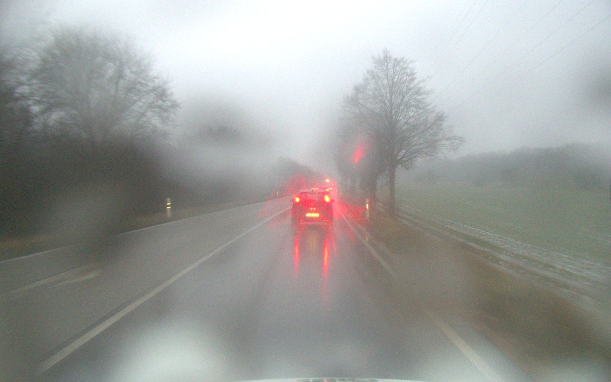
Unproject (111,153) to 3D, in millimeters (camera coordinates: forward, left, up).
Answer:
(29282, 11345, 1869)

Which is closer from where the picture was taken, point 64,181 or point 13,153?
point 13,153

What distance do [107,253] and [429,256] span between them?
7207mm

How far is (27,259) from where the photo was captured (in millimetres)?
10582

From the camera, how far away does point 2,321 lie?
224 inches

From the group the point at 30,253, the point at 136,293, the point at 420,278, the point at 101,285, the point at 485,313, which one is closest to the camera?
the point at 485,313

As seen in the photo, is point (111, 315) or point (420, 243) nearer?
point (111, 315)

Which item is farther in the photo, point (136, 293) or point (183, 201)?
point (183, 201)

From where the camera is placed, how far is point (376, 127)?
4173cm

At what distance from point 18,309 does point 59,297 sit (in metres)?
0.64

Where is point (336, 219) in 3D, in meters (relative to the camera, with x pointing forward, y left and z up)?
(18.96, -0.95, -1.13)

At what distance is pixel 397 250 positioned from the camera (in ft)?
43.7

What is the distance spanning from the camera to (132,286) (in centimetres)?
777

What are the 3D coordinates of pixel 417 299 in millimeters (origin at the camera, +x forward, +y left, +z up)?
(6993, -1454, -1444)

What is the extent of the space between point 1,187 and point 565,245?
3420cm

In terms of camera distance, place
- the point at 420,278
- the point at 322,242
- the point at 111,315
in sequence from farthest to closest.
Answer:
1. the point at 322,242
2. the point at 420,278
3. the point at 111,315

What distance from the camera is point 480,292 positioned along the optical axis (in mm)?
7700

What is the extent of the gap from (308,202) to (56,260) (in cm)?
1027

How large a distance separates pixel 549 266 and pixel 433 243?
588 inches

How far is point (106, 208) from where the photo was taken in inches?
1033

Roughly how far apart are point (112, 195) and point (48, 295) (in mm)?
22164

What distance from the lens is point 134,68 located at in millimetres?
35943

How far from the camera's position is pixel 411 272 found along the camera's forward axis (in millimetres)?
9736
